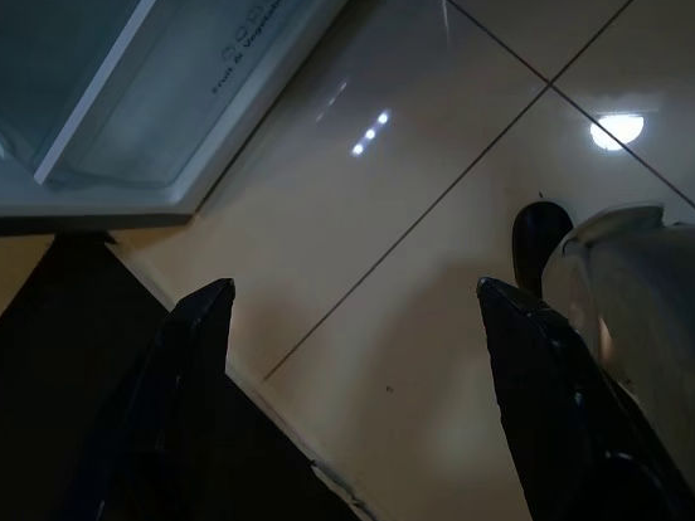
i need the depth for the tiled floor seen at 426,234
24.2 inches
Give me the range from the camera to the surface at 116,181.
19.8 inches
camera to the surface at 364,307 distance pls
25.2 inches
need distance the surface at 121,248 to the tiled floor seen at 426,234
16.0 inches
